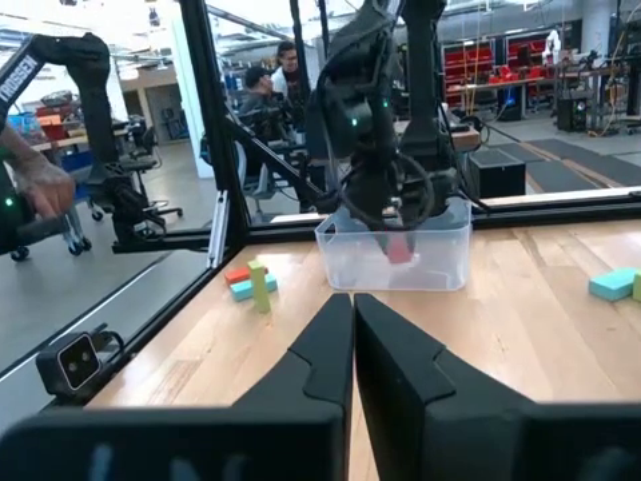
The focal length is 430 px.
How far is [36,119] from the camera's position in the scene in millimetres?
3478

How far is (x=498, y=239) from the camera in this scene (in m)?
0.669

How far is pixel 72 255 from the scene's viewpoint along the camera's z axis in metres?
3.779

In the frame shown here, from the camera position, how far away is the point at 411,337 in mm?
79

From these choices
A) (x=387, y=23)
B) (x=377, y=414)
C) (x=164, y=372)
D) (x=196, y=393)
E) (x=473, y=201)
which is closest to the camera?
(x=377, y=414)

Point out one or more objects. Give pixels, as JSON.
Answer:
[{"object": "clear tray", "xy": [395, 257]}]

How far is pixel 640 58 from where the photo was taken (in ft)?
16.039

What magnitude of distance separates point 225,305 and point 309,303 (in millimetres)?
119

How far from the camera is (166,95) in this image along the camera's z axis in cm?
515.0

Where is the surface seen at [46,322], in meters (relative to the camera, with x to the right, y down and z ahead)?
(-1.673, 0.501, 2.588)

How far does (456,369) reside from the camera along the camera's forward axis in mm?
67

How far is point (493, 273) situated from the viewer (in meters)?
0.562

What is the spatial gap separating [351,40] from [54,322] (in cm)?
275.2

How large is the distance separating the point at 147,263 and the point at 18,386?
1443 mm

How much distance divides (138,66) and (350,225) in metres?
5.320

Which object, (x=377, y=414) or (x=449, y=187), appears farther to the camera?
(x=449, y=187)

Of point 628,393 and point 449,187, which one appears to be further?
point 449,187

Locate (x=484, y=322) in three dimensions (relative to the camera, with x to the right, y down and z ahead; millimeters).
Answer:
(172, 86, 453)
